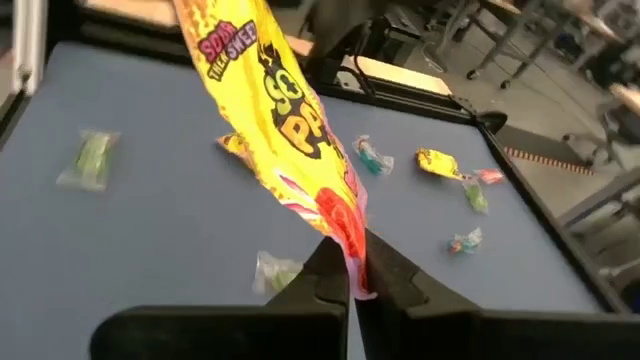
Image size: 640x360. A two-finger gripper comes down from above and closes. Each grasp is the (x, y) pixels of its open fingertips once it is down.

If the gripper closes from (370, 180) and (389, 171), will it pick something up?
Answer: No

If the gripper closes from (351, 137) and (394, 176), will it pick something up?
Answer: Yes

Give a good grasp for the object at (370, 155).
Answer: [[351, 139], [393, 175]]

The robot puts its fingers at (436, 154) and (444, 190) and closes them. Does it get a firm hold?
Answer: Yes

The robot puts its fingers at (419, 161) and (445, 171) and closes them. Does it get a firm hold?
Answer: No

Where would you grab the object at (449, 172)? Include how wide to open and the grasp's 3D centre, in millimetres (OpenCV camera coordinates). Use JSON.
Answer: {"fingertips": [[411, 151], [456, 187]], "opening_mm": 90, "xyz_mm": [178, -20, 520]}

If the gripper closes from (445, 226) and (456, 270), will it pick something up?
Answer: Yes

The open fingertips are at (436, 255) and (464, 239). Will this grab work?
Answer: No

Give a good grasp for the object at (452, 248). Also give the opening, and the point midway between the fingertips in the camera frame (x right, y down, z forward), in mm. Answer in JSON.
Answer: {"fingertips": [[449, 225], [479, 267]], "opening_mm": 65, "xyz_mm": [188, 86, 431]}

